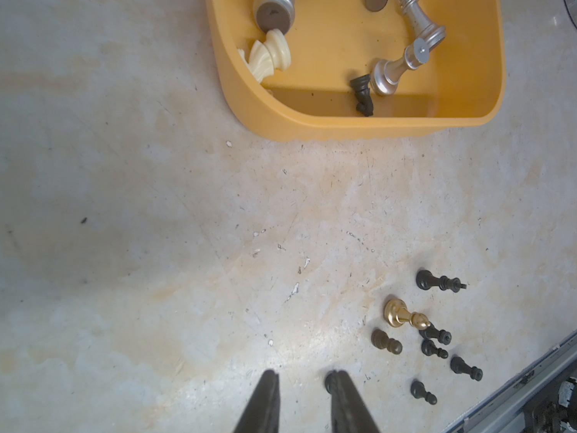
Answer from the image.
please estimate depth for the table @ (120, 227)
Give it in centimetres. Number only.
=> 16.1
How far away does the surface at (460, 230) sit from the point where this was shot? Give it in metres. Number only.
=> 0.289
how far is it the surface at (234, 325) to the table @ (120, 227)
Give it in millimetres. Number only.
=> 96
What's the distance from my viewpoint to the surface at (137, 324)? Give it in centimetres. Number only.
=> 16.2
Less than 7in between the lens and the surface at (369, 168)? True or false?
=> False.
